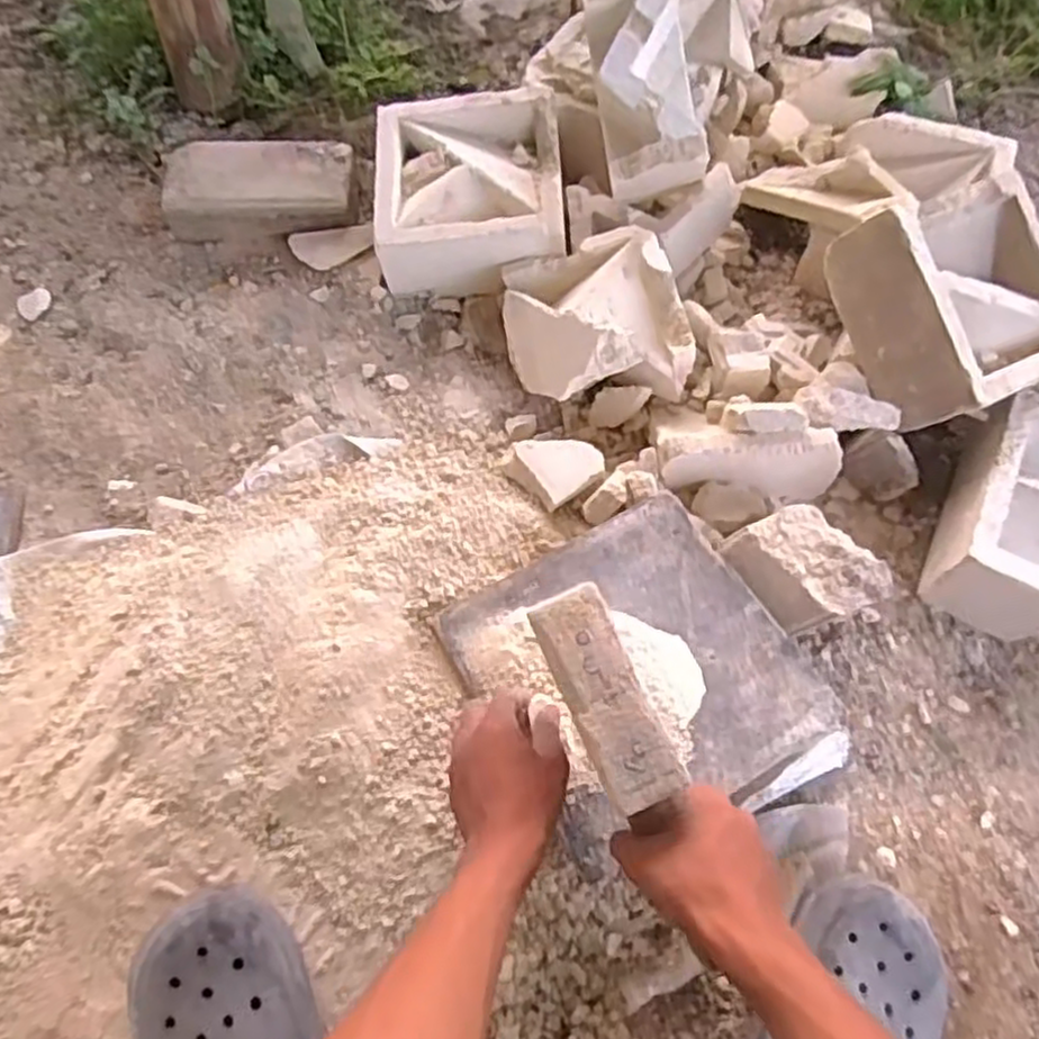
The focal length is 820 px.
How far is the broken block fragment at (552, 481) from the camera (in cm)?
78.2
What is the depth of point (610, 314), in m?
0.804
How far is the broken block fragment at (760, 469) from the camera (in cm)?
79.7
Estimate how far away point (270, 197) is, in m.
0.930
